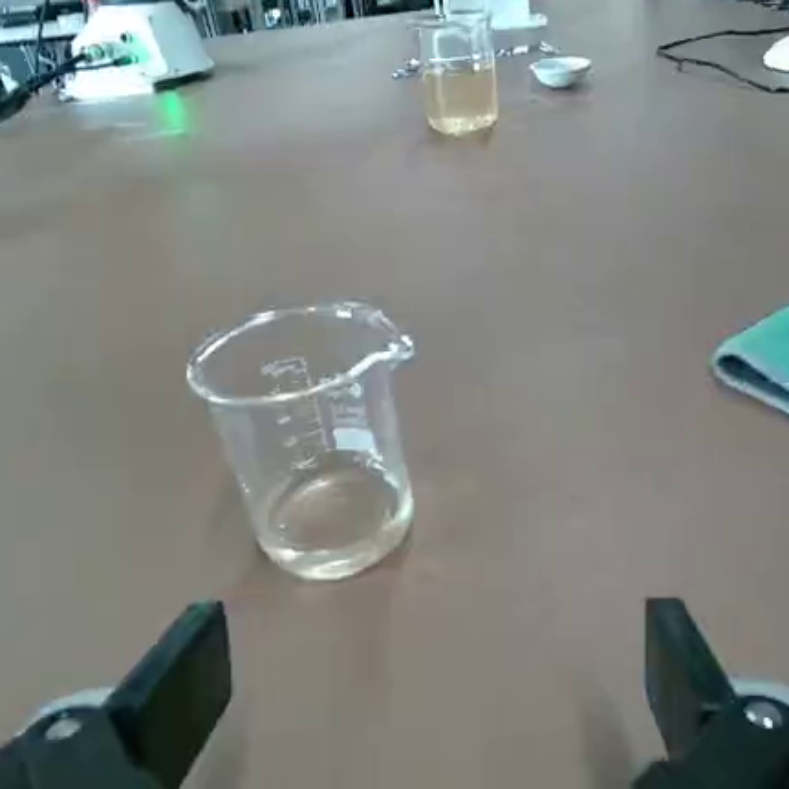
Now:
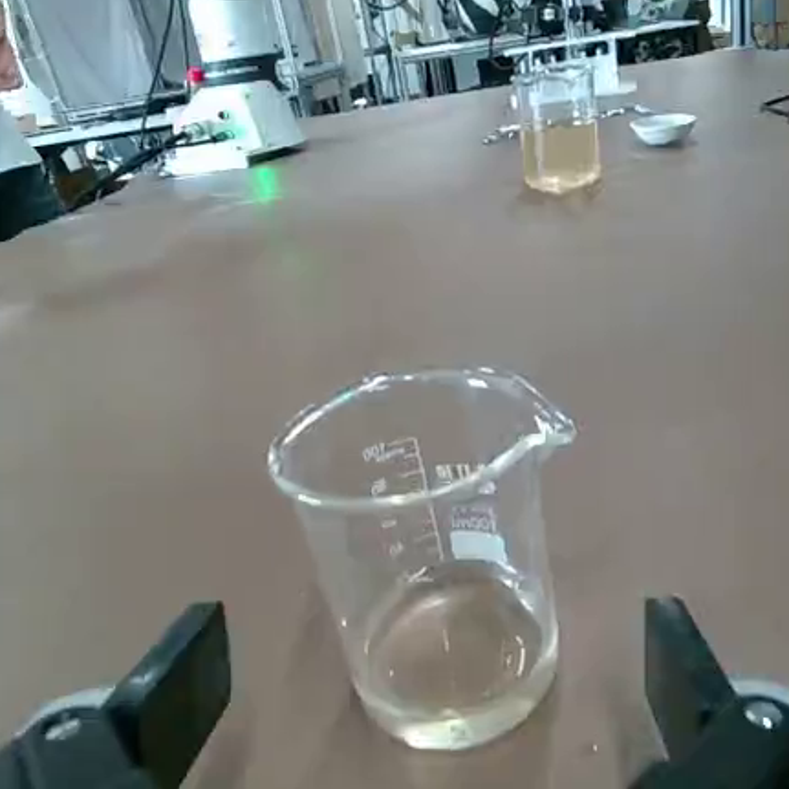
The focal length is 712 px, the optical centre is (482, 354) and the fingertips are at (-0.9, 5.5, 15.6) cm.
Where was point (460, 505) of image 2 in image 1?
[338, 406]
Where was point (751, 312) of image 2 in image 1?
[608, 253]
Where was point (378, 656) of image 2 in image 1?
[276, 517]
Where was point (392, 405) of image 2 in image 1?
[282, 333]
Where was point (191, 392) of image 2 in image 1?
[107, 320]
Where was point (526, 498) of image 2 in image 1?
[384, 401]
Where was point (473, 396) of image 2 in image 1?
[341, 324]
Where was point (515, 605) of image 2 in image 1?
[382, 482]
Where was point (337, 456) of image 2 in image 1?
[241, 371]
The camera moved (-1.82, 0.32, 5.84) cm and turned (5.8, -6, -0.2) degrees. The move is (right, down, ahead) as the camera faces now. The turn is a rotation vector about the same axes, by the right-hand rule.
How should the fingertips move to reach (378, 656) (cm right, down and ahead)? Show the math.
Match in image 1: (276, 517)
Lens distortion: small
Corrected for the turn = (276, 517) rotated by (-5.8, 6, 0.2) degrees = (349, 589)
Shift in y = 589 - 656 = -67 px
Pixels from centre = 589 - 354 = 235 px
Depth = (focal length * move down - pixels from centre * move ahead) / shift = (712 * 0.32 - 235 * 5.84) / (-67) = (227.84 - 1372.4) / (-67) = -1144.56 / (-67) = 17.1 cm
Right of the camera = (x - centre x) * depth / focal length = (378 - 482) * 17.1 / 712 = -2.5 cm
Down from the camera = (y - centre y) * depth / focal length = (656 - 354) * 17.1 / 712 = 7.3 cm
Offset = (right, down, depth) - fingertips = (-2.5, 7.3, 17.1) - (-0.9, 5.5, 15.6) = (-1.6, 1.8, 1.5) cm
Would the fingertips close on that exact spot? no
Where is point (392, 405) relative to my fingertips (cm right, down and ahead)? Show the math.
Match in image 1: (282, 333)
Lens distortion: small
Corrected for the turn = (282, 333) rotated by (-5.8, 6, 0.2) degrees = (360, 404)
Shift in x = 360 - 392 = -32 px
Pixels from centre = 360 - 482 = -122 px
Depth = (focal length * move right - pixels from centre * move ahead) / shift = (712 * (-1.82) - (-122) * 5.84) / (-32) = (-1295.84 - (-712.48)) / (-32) = -583.36 / (-32) = 18.2 cm
Right of the camera = (x - centre x) * depth / focal length = (392 - 482) * 18.2 / 712 = -2.3 cm
Down from the camera = (y - centre y) * depth / focal length = (405 - 354) * 18.2 / 712 = 1.3 cm
Offset = (right, down, depth) - fingertips = (-2.3, 1.3, 18.2) - (-0.9, 5.5, 15.6) = (-1.4, -4.2, 2.6) cm
Would the fingertips close on that exact spot? no
